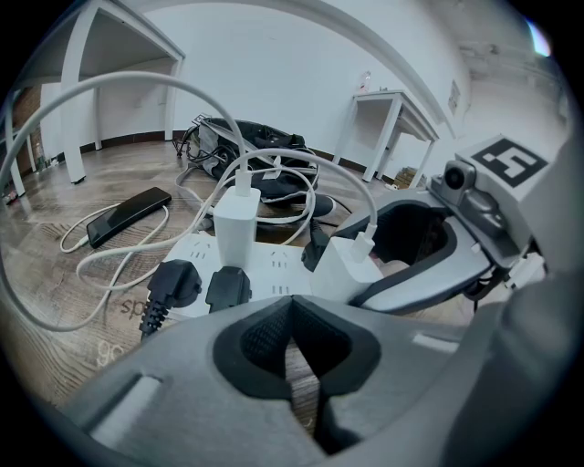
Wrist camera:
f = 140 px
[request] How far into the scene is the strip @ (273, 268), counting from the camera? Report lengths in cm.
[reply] 13.5 centimetres
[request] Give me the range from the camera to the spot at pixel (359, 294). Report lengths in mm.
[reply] 80 millimetres
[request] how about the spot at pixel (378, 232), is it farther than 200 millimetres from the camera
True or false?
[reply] false
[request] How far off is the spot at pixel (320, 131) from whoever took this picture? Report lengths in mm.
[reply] 1163 millimetres
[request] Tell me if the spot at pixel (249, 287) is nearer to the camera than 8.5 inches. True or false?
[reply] true
